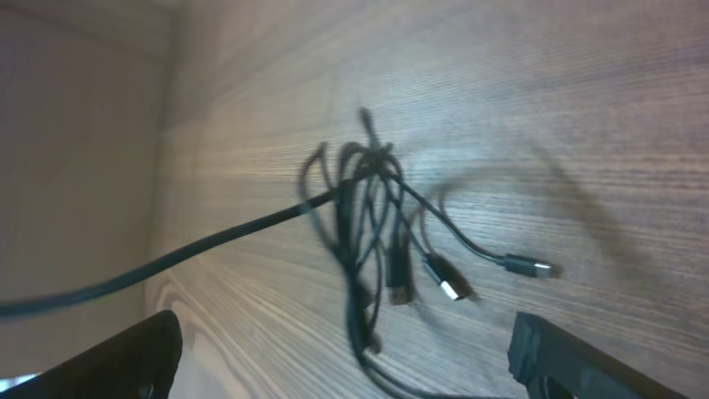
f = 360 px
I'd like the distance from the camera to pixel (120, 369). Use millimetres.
69 mm
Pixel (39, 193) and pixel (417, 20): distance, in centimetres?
76.0 cm
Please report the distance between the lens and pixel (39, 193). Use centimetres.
66.6 cm
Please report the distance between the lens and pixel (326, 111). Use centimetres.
33.7 cm
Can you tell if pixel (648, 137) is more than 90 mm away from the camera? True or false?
true
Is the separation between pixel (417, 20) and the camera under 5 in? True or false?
false
